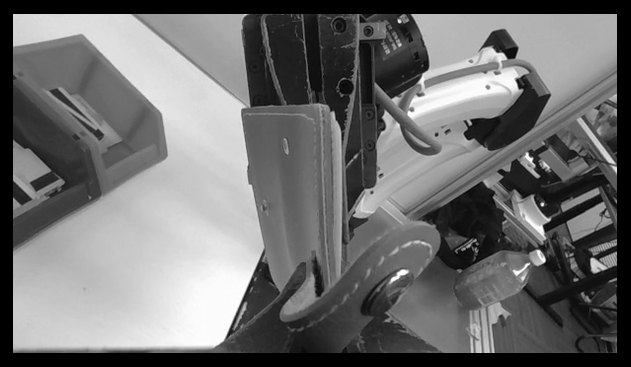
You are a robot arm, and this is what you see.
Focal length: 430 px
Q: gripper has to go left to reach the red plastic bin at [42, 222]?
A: Yes.
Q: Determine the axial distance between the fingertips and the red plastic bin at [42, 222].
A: Still 192 millimetres.
